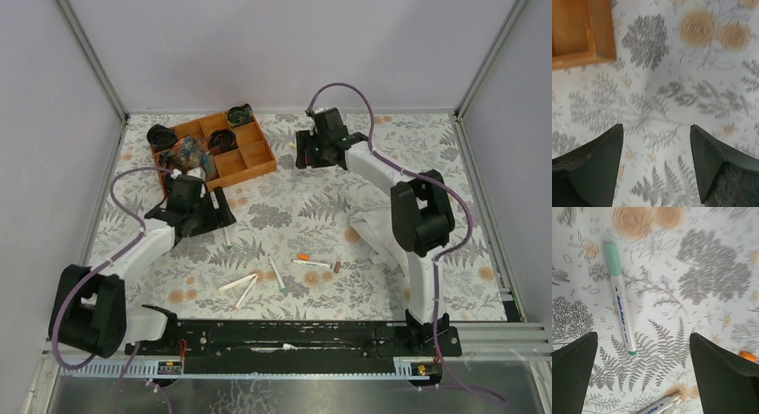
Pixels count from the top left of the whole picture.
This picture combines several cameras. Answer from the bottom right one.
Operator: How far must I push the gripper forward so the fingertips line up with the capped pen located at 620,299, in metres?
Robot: Approximately 0.053 metres.
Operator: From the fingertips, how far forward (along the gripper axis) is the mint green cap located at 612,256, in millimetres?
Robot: Approximately 74 millimetres.
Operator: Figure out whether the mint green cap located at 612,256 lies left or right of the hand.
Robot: Left!
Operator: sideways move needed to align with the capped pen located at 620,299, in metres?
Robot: 0.024 metres to the left, roughly.
